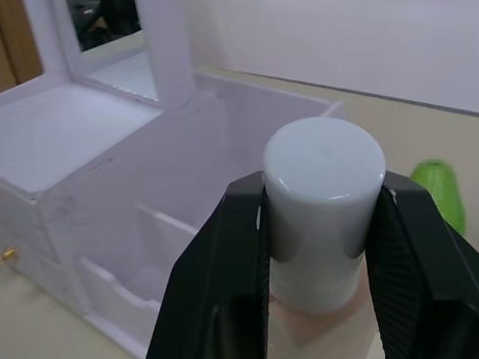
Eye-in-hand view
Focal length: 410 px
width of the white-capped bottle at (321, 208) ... 0.8 in
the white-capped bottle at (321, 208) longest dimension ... 1.9 in
